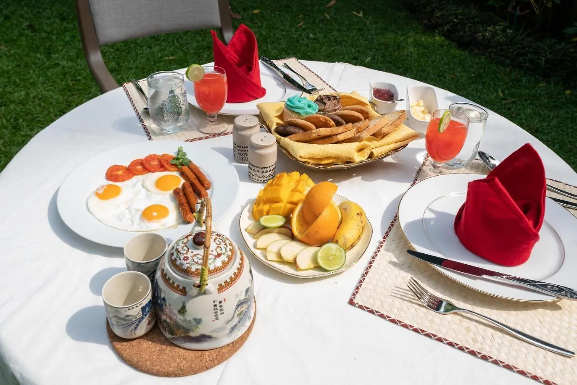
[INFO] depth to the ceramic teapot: 0.798 m
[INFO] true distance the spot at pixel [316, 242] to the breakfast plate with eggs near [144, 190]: 0.306 m
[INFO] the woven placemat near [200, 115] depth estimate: 1.339 m
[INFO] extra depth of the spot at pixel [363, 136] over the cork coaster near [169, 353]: 0.309 m
